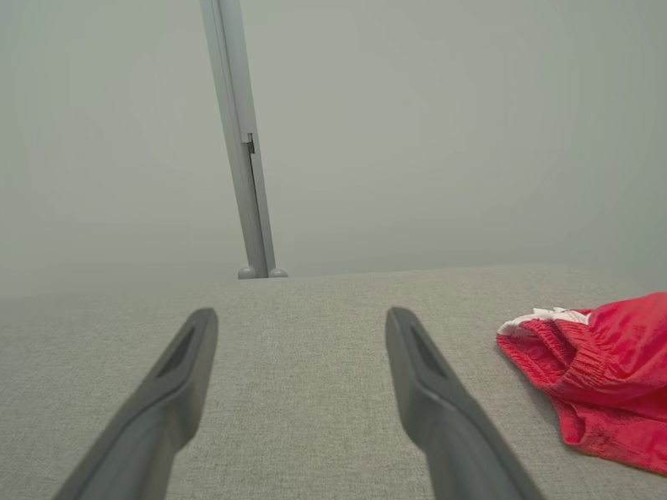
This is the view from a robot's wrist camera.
In terms of distance to the camera, which is greater: point <440, 377> or point <326, 359>?
Answer:
Point <326, 359>
What's the z-distance of point <154, 319> from the camera? Roughly is fine.
Answer:
About 43 centimeters
At what distance from the camera does point <178, 45> appear? Roughly is fine.
Answer:
About 68 centimeters
